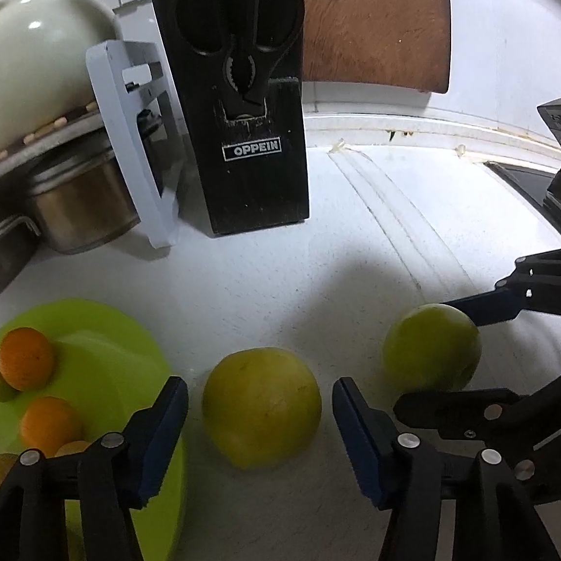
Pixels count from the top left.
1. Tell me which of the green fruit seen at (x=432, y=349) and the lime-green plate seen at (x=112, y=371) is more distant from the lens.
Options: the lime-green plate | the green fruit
the lime-green plate
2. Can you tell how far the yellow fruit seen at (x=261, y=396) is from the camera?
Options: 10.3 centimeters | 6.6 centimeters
10.3 centimeters
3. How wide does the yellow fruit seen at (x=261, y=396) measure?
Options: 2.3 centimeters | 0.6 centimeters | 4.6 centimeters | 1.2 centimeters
4.6 centimeters
